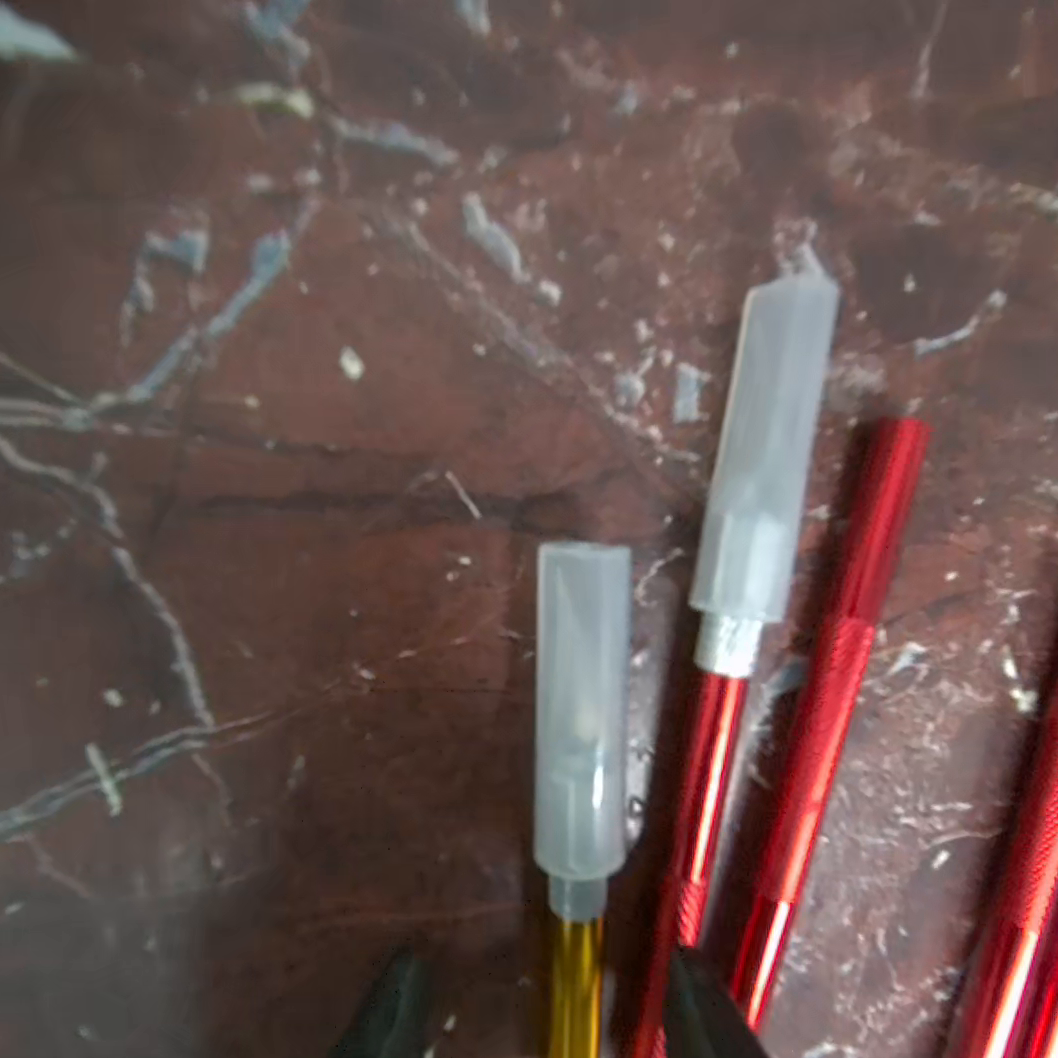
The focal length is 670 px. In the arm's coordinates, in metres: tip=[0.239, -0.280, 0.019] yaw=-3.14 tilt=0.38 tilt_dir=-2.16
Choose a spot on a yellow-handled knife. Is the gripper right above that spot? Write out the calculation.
Yellow-handled knife: at (571, 1038)
Going straight down, the gripper lands at: (529, 951)
Gap right in the image ≈ 0.005 m
Gap up in the image ≈ -0.009 m
Image right, in the arm's axes = (cos(yaw), sin(yaw)) = (cos(-3.14), sin(-3.14)) = (-1.000, -0.002)
Image up, in the arm's axes = (-sin(yaw), cos(yaw)) = (0.002, -1.000)
Move = gap right × image right + gap up × image up = 0.005 × (-1.000, -0.002) + (-0.009) × (0.002, -1.000) = (-0.005, 0.009) m
Target = tip + move = (0.239, -0.280) + (-0.005, 0.009) = (0.234, -0.271) m
Distance to move = √((-0.005)² + 0.009²) = 0.010 m
Lined up (within 0.02 m)? 0.010 < 0.02, so yes
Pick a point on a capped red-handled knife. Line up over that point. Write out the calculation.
Capped red-handled knife: at (710, 780)
Going straight down, the gripper lands at: (529, 951)
Gap right in the image ≈ 0.024 m
Gap up in the image ≈ 0.026 m
Image right, in the arm's axes = (cos(yaw), sin(yaw)) = (cos(-3.14), sin(-3.14)) = (-1.000, -0.002)
Image up, in the arm's axes = (-sin(yaw), cos(yaw)) = (0.002, -1.000)
Move = gap right × image right + gap up × image up = 0.024 × (-1.000, -0.002) + 0.026 × (0.002, -1.000) = (-0.024, -0.026) m
Target = tip + move = (0.239, -0.280) + (-0.024, -0.026) = (0.215, -0.306) m
Distance to move = √((-0.024)² + (-0.026)²) = 0.035 m
Lined up already (within 0.02 m)? 0.035 ≥ 0.02, so no
